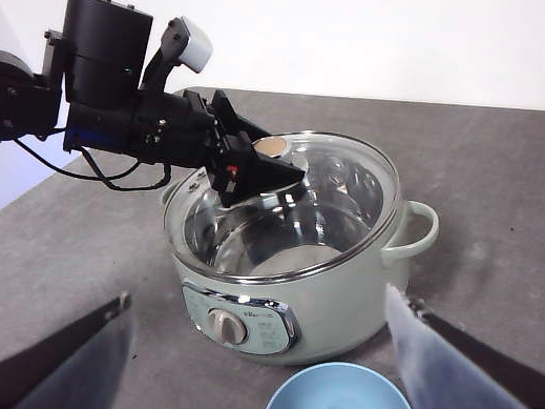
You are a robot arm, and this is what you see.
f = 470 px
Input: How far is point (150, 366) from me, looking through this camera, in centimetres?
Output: About 50.6 centimetres
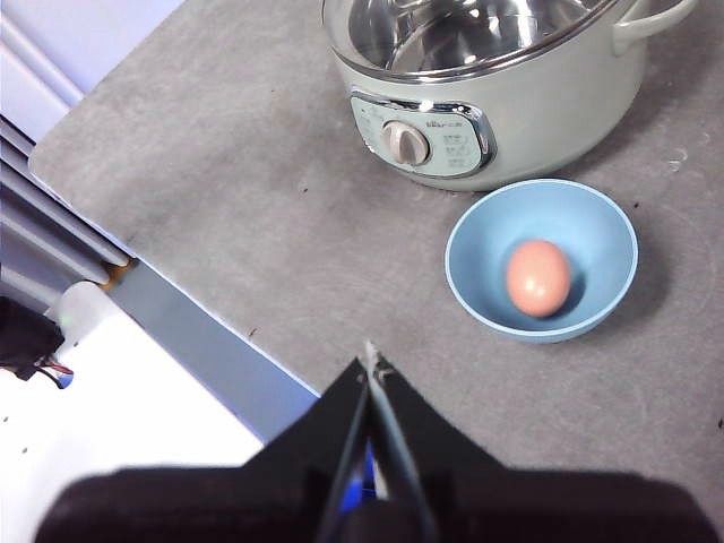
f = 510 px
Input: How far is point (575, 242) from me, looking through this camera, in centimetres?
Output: About 37.5 centimetres
